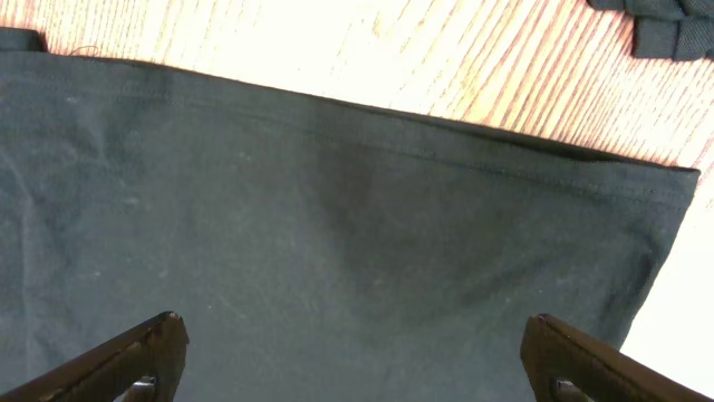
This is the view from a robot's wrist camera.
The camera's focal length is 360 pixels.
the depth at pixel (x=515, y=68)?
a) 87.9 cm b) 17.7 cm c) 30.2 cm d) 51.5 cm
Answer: b)
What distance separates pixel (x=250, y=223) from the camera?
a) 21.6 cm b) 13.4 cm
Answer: a)
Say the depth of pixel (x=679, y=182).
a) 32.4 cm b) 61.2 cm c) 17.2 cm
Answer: c)
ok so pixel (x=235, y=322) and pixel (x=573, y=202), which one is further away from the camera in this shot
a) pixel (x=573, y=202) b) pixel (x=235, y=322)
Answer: b)
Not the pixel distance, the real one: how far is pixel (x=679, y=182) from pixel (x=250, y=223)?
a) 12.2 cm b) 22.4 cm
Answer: b)
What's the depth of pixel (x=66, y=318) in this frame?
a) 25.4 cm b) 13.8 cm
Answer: a)
